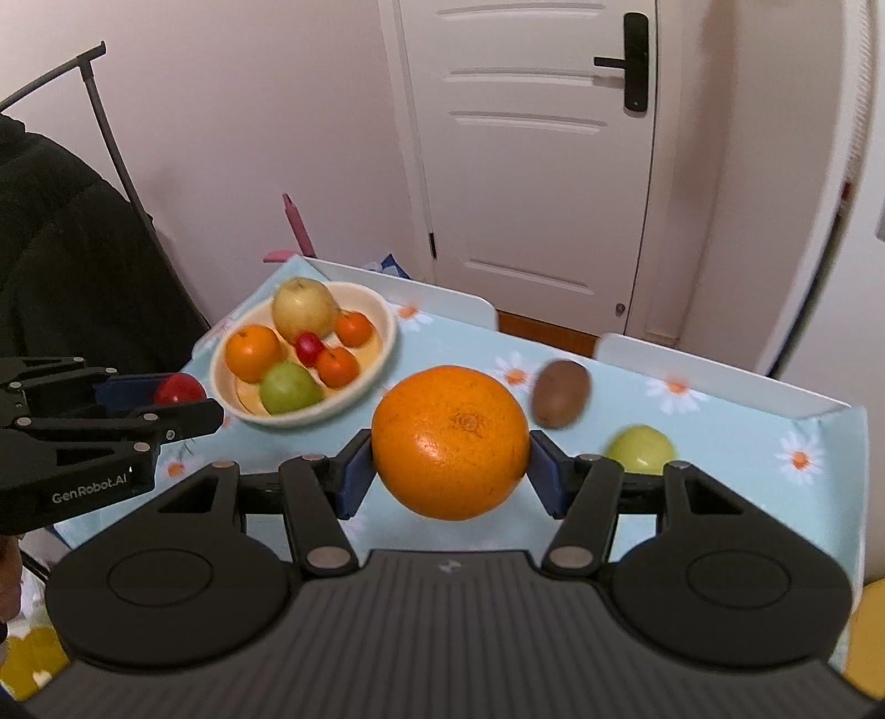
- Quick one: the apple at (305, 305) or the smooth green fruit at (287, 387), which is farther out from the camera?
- The apple is more distant.
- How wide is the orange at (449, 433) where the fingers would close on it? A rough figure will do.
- About 5 centimetres, judging by the image.
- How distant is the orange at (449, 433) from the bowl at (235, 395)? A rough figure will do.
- Somewhere around 34 centimetres.
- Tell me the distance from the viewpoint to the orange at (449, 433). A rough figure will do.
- Close to 12 centimetres.
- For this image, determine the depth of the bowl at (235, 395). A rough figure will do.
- Somewhere near 38 centimetres.
